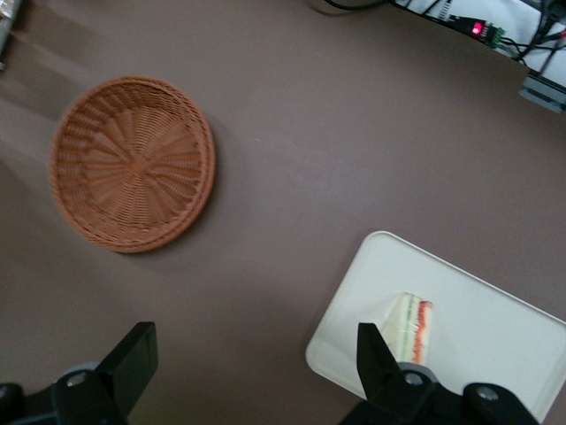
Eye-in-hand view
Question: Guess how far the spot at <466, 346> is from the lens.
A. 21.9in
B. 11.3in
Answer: A

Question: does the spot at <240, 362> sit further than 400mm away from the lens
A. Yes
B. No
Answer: A

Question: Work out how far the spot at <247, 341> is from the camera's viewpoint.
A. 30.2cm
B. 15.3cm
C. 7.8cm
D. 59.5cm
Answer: D

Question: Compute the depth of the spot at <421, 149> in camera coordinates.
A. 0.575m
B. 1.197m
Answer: A

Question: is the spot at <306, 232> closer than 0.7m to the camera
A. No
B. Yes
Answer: B

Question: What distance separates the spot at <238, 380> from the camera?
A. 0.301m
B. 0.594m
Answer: B

